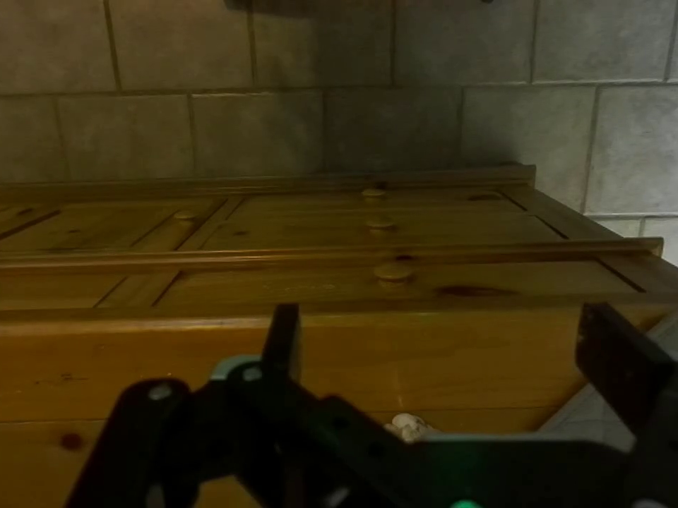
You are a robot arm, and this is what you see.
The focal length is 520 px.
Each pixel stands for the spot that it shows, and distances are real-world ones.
How much distance lies between the point at x=571, y=85 and the point at x=492, y=368, point to point?
Answer:
approximately 39.8 inches
What depth does the camera see the point at x=22, y=332 at?
Answer:
approximately 16.1 inches
I want to know how far the point at x=139, y=61 is from the point at x=320, y=59.
Answer:
approximately 16.0 inches
Quick one: depth of the point at x=139, y=61?
Answer:
approximately 46.1 inches
Which sits closer to the camera, the point at x=446, y=63 or the point at x=492, y=368, in this frame?
Answer:
the point at x=492, y=368
